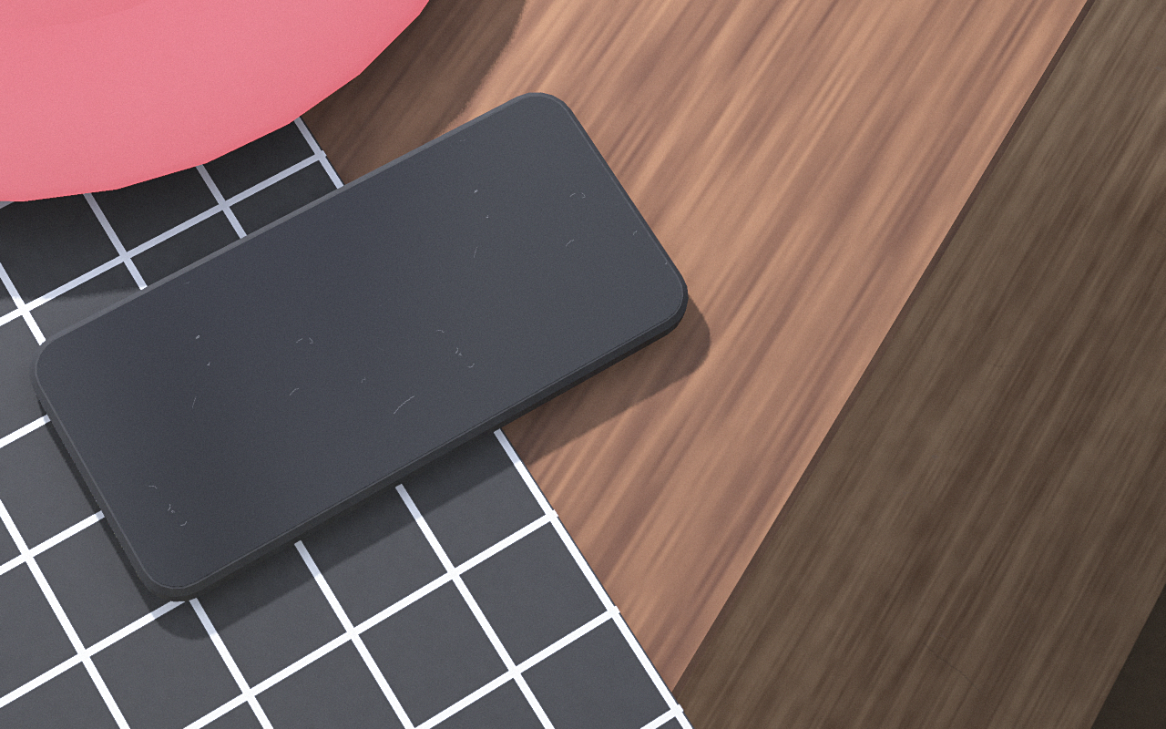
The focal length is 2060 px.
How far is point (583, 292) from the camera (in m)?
0.503
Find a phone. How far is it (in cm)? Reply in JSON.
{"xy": [354, 343], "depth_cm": 49.3}
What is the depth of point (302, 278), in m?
0.497
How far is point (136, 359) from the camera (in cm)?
48.6
